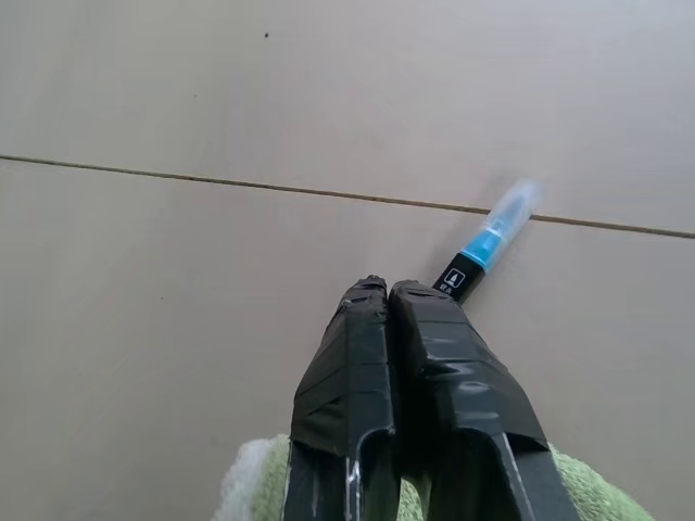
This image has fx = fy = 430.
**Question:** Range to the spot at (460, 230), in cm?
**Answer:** Looking through the camera, the spot at (460, 230) is about 16.2 centimetres away.

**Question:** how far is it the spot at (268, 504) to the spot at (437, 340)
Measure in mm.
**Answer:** In the real scene, the spot at (268, 504) and the spot at (437, 340) are separated by 89 millimetres, point to point.

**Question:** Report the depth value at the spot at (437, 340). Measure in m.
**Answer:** The range from the camera to the spot at (437, 340) is 0.065 metres.

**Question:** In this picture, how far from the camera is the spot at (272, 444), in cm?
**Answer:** The estimated depth of the spot at (272, 444) from the camera is 13.9 centimetres.

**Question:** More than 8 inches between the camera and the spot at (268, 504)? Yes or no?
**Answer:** No

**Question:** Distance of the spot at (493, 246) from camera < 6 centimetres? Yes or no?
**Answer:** No

